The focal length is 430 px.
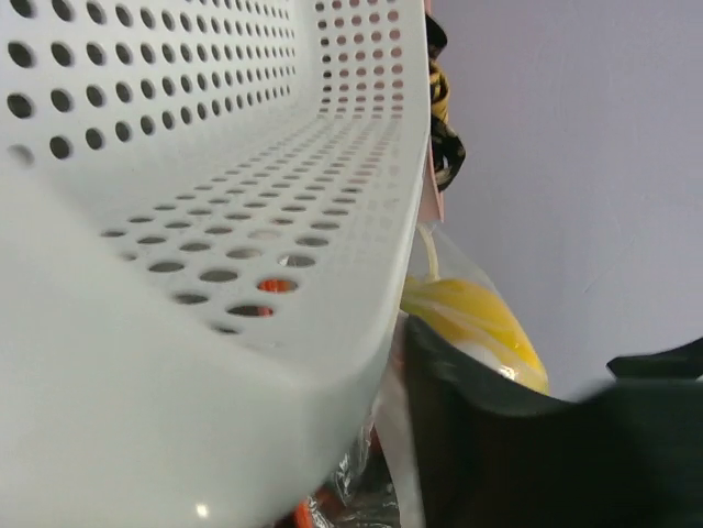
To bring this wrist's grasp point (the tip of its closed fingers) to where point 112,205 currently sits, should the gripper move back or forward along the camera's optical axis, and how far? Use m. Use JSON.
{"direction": "back", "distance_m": 0.031}

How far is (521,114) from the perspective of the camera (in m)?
0.634

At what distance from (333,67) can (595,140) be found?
1.640 feet

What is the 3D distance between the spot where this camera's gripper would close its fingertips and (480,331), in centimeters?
8.5

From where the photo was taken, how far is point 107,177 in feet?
0.391

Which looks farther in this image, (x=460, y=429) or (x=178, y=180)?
(x=178, y=180)

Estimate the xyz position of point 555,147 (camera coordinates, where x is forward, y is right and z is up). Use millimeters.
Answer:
(639, 302, 176)

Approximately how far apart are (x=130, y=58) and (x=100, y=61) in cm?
1.3

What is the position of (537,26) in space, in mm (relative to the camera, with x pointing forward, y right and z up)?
(594, 258, 333)

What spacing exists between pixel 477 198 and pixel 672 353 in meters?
0.386

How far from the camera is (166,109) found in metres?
0.149

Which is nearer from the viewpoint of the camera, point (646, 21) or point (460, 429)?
point (460, 429)

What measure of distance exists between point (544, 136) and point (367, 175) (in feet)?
1.866

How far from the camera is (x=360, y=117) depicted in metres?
0.278

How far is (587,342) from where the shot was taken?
0.727 m

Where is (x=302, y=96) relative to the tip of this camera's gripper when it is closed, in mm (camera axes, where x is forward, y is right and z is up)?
(128, -29, 128)

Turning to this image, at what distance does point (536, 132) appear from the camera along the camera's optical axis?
25.10 inches

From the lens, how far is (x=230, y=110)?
0.196 metres

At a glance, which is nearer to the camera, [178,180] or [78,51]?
[78,51]

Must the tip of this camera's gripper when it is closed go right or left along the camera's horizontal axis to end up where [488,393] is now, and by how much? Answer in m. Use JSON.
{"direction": "right", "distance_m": 0.028}

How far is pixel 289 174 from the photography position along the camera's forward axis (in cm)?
16.4

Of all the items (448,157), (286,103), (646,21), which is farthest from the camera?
(646,21)

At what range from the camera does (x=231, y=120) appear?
0.195m

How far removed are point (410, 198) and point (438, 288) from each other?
3.75 inches

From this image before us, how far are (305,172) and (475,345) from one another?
0.108m

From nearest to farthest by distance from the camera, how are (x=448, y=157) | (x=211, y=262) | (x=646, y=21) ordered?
(x=211, y=262) → (x=448, y=157) → (x=646, y=21)

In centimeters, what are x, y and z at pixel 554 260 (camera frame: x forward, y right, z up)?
(69.3, 32.5, 1.0)
